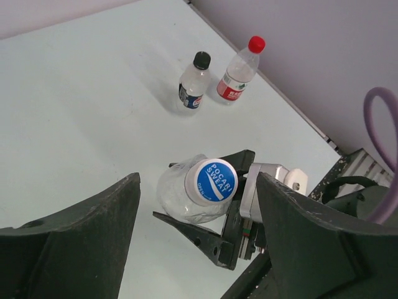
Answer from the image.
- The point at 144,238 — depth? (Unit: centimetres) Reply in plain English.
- Maybe 43.3 centimetres.
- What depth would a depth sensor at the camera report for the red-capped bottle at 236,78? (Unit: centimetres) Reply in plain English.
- Depth: 53.2 centimetres.
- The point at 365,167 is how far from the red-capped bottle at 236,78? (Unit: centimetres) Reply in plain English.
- They're about 42.4 centimetres apart.
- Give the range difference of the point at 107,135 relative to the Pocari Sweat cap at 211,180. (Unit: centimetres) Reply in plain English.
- Depth difference is 33.3 centimetres.
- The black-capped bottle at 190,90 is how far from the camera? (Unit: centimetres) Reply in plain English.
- Estimated at 48.6 centimetres.
